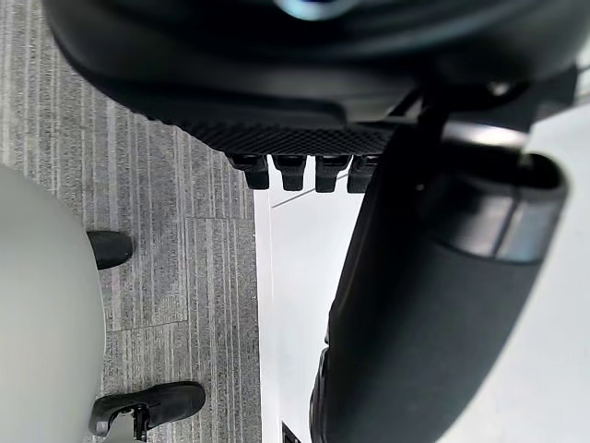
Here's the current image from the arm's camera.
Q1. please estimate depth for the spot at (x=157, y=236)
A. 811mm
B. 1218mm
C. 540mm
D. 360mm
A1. C

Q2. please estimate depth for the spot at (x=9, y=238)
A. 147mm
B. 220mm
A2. A

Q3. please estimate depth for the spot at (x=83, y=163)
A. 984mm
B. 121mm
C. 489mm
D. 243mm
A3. C

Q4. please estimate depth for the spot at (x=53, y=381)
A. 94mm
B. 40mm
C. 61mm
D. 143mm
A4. D

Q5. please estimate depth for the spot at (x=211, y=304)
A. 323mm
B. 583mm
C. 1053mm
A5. B

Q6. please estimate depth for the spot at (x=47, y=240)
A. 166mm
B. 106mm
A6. A

